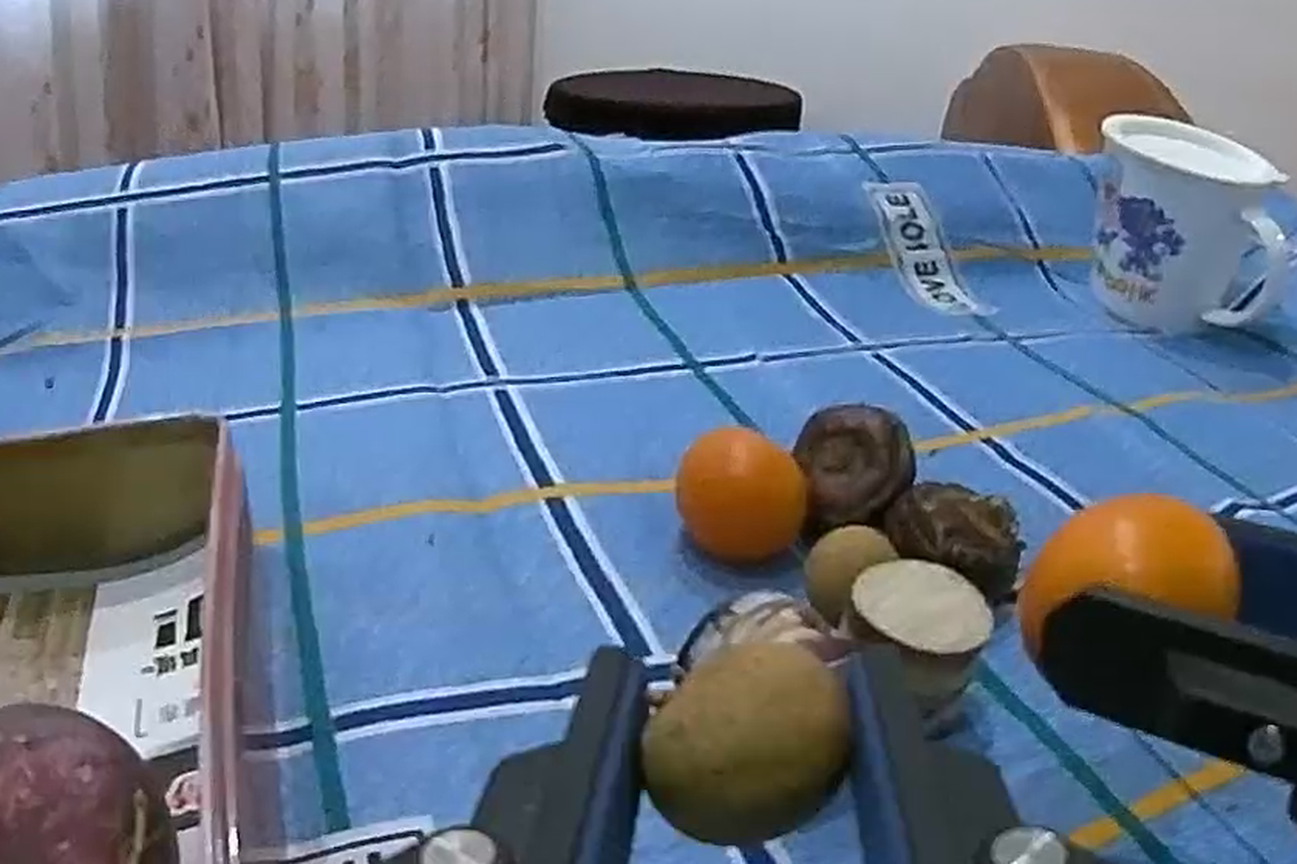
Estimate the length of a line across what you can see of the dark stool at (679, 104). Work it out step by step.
True span ≈ 58.5 cm
Edge pixels: (544, 104), (801, 104)
Span in pixels = 801 - 544 = 257 px
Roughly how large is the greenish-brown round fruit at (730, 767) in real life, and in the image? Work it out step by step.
True span ≈ 2.6 cm
Edge pixels: (680, 830), (817, 662)
Span in pixels = sqrt((817 - 680)^2 + (830 - 662)^2) = 217 px
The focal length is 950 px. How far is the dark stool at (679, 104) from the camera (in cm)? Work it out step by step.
Depth = focal length * true span / span in pixels = 950 * 58.5 / 257 = 216.2 cm
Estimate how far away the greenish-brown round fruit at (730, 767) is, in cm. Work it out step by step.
Depth = focal length * true span / span in pixels = 950 * 2.6 / 217 = 11.4 cm
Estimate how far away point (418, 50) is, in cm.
191.1
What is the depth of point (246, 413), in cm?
30.5
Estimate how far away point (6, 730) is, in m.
0.115
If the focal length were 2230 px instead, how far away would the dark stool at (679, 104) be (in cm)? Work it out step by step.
Depth = focal length * true span / span in pixels = 2230 * 58.5 / 257 = 507.6 cm
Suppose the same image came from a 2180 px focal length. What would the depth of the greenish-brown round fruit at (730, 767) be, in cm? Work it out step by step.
Depth = focal length * true span / span in pixels = 2180 * 2.6 / 217 = 26.1 cm
